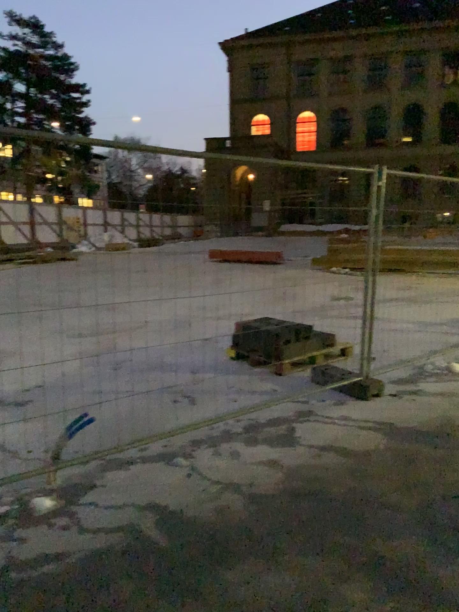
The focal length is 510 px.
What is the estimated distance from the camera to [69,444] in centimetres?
341

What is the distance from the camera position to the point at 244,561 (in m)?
2.30

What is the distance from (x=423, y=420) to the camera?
394 centimetres

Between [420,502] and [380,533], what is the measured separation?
421 millimetres

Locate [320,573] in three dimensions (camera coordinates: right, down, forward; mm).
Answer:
(405, 1212, 2234)

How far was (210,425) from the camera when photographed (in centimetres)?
379

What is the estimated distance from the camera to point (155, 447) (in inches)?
134

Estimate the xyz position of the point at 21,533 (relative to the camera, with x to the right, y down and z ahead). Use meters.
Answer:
(-1.00, 1.13, 2.45)

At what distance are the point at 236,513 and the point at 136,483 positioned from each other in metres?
0.65

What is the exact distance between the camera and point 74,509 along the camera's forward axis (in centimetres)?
267

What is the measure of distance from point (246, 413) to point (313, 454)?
2.61 feet

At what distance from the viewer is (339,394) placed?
4477 millimetres

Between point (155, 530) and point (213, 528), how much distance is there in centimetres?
29

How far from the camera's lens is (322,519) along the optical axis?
2643mm

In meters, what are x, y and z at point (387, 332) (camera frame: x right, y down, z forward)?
(1.54, 0.32, 4.92)

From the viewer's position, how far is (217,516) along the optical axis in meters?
2.64
